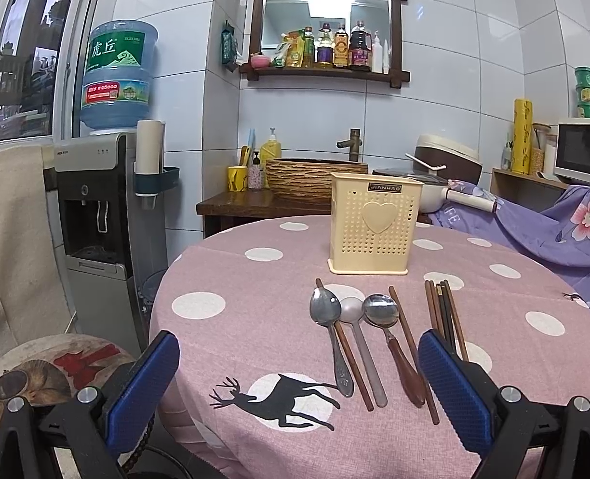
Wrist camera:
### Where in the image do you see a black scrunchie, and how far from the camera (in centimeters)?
The camera can't see the black scrunchie from here.

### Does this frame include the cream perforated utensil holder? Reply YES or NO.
YES.

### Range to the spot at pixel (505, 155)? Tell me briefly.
From where the picture was taken, the spot at pixel (505, 155) is about 116.4 centimetres away.

